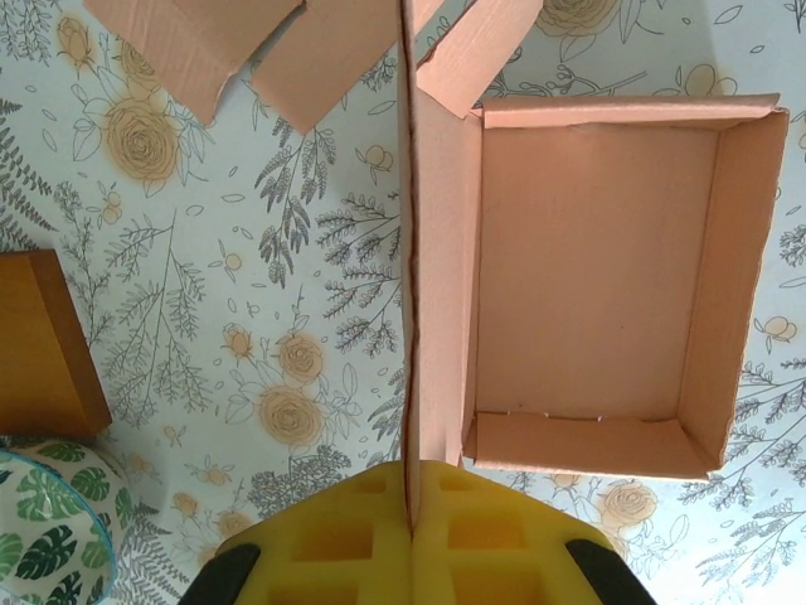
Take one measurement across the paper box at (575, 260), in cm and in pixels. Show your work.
Real size ≈ 15.3 cm
Edges: (544, 469), (601, 97)
Apparent size = √((601 − 544)² + (469 − 97)²) = 376 px
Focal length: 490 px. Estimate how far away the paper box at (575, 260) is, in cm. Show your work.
Distance = focal length × real size ÷ apparent size = 490 × 15.3 ÷ 376 = 19.9 cm
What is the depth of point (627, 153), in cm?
20.8
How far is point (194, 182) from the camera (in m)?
0.258
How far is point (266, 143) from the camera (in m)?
0.244
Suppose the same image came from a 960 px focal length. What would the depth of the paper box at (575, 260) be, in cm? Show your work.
Distance = focal length × real size ÷ apparent size = 960 × 15.3 ÷ 376 = 39.1 cm
